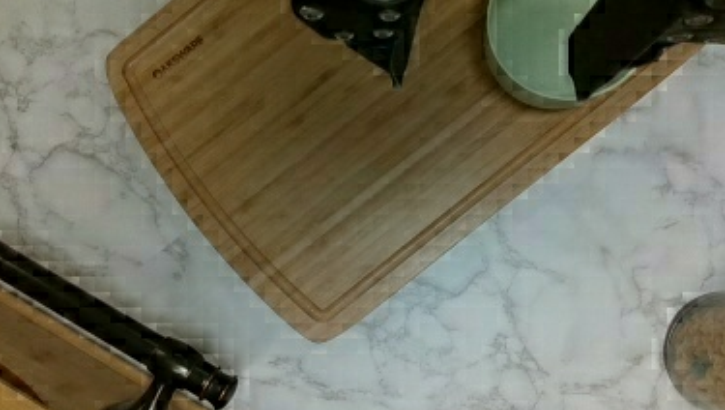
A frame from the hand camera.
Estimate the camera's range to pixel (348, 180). I'd say 47.2 centimetres.
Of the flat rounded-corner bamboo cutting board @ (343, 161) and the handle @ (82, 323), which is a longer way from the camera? The flat rounded-corner bamboo cutting board is the more distant one.
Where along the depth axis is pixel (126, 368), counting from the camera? Around 47.3 centimetres.
